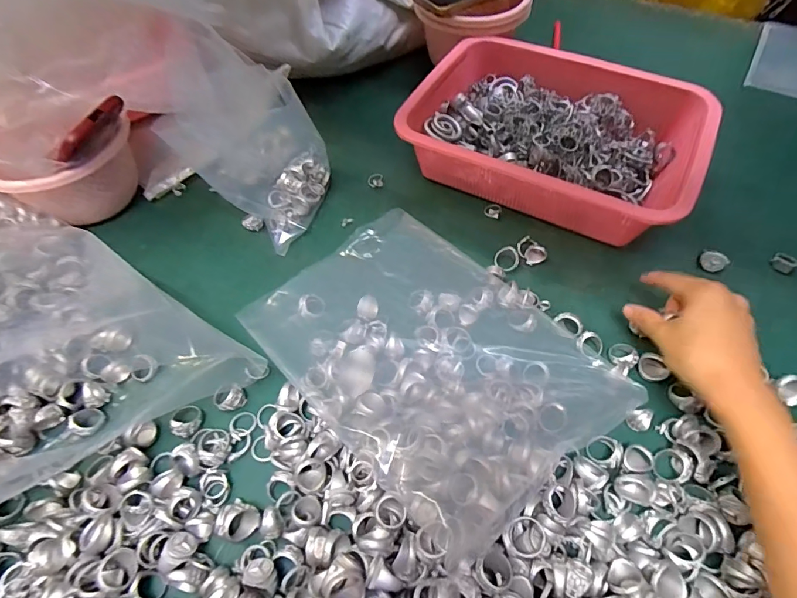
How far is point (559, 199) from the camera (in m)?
0.478
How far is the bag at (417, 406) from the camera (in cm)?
39.1
